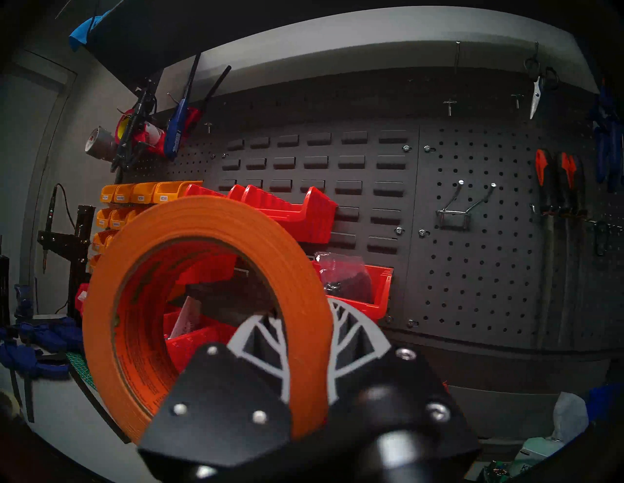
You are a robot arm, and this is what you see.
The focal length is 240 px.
> How much deeper does the spot at <122, 47> sit in the image than the spot at <522, 295>? Measure in m.
around 0.268 meters
> How far would I have to move to get from the spot at <522, 295> to the spot at <309, 197> in a straight line? Measure in m.
around 0.363 meters
> Depth to the spot at <86, 193>, please. Measure in m.
around 1.082 meters
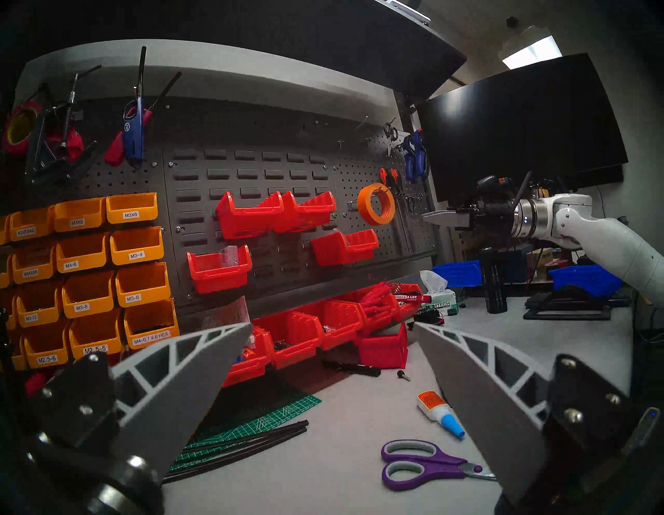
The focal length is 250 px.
> How much deeper does the spot at <407, 143> sit in the image than the spot at <561, 294>? Measure in m.
around 0.337 meters
> How far would I have to move to get from the spot at <306, 99> to the spot at <561, 294> in a straight line? Measure in m.
around 1.026 meters
> Depth to the spot at <191, 236>, please. Measure in m.
around 0.545 meters
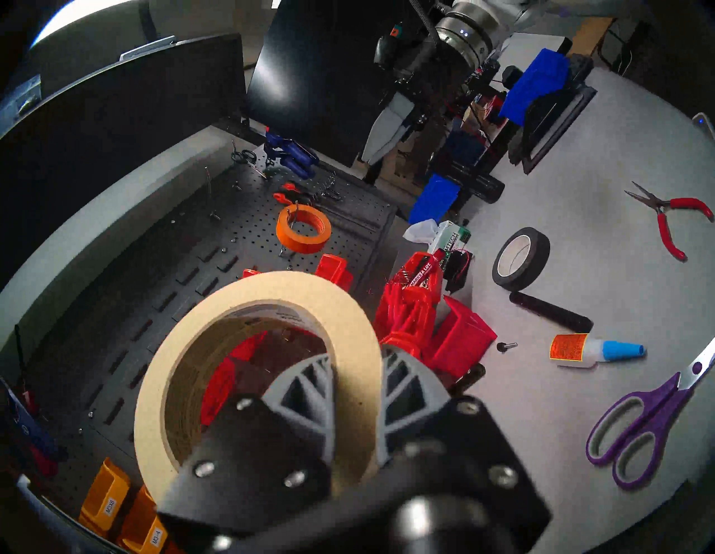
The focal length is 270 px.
> How much deeper does the spot at <343, 76> sit in the image than the spot at <466, 56>? Measure in m.
around 0.358 meters
> How far would I have to move to get from the spot at <466, 56> to the spot at <272, 121> in a straight line? Measure in m.
around 0.596 meters
> Depth to the spot at <403, 229>, please. Measure in m.
around 0.925 meters
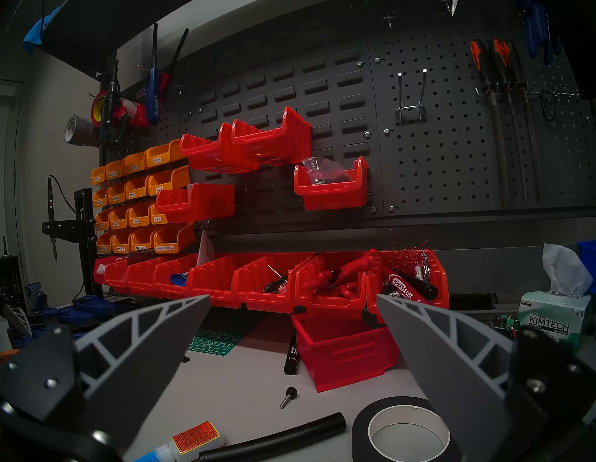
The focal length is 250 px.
> How much deeper does the spot at <181, 197> sit in the image than the spot at <221, 344>? Measure in m.
around 0.075 meters
> How far would I have to move to get from the spot at <341, 89> to the spot at <216, 425> in a straight line? Measure in m.
around 0.608 meters
> Depth to the spot at <142, 253>, please. Measure in m.
around 0.596 meters
